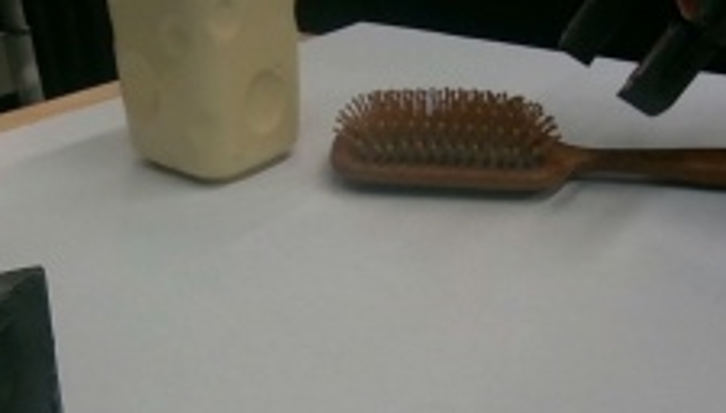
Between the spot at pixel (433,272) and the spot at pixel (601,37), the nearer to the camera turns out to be the spot at pixel (433,272).
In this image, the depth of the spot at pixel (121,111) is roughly 0.509 m.
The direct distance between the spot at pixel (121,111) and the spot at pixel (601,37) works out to 0.327 m.
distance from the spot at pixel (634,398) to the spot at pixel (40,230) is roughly 0.279 m
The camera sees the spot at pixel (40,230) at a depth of 0.341 m.
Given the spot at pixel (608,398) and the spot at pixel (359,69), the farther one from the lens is the spot at pixel (359,69).
